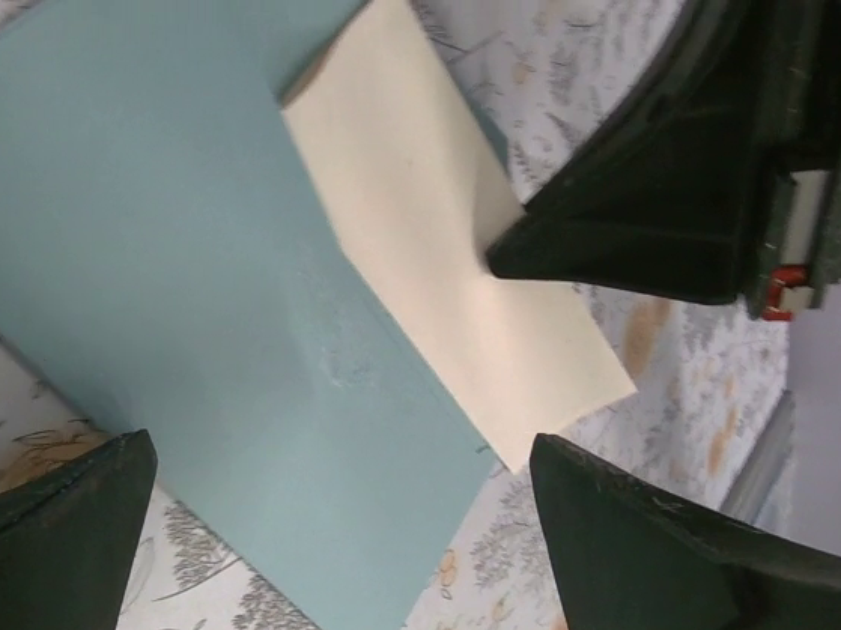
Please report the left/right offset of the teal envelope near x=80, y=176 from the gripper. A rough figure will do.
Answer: left: 0.06 m
